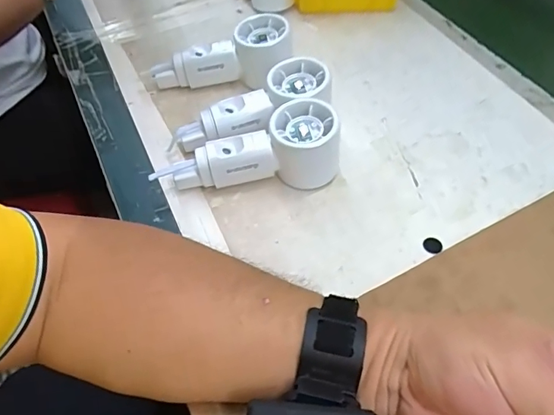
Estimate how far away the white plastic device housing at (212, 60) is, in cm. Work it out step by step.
Endpoints: (158, 88), (289, 24)
Physical size ≈ 15.6 cm
Size in pixels = sqrt((289 - 158)^2 + (88 - 24)^2) = 146 px
Focal length ≈ 470 px
Depth = focal length * physical size / size in pixels = 470 * 15.6 / 146 = 50.2 cm
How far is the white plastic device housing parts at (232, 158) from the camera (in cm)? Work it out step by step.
Endpoints: (149, 175), (336, 174)
Physical size ≈ 16.1 cm
Size in pixels = sqrt((336 - 149)^2 + (175 - 174)^2) = 187 px
Depth = focal length * physical size / size in pixels = 470 * 16.1 / 187 = 40.5 cm
